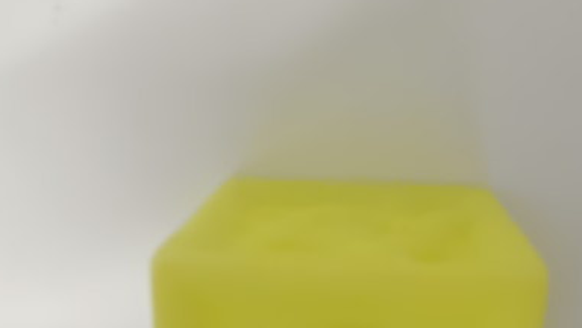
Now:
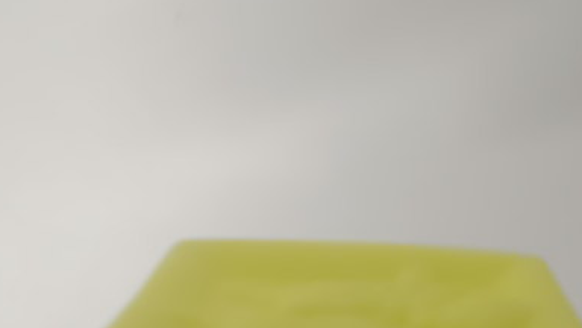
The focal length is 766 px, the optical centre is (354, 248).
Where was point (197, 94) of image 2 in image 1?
[93, 141]
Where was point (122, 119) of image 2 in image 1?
out of view
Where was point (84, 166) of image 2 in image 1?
out of view
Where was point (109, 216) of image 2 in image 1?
out of view
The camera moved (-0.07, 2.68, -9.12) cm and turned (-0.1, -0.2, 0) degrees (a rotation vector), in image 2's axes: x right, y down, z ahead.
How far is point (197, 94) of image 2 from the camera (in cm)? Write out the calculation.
In image 1: (93, 141)
Lens distortion: small
Without the rotation = (93, 141) rotated by (0.1, 0.2, 0) degrees = (96, 140)
Disparity in x = 96 − 197 = -101 px
Pixels from centre = 96 − 354 = -258 px
Depth = (focal length × move right − pixels from centre × move ahead) ÷ disparity = (766 × (-0.07) − (-258) × (-9.12)) ÷ (-101) = (-53.62 − 2352.96) ÷ (-101) = -2406.58 ÷ (-101) = 23.8 cm
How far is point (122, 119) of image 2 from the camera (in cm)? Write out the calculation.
In image 1: out of view, so can't triangulate
Estimated depth ≈ 24.0 cm
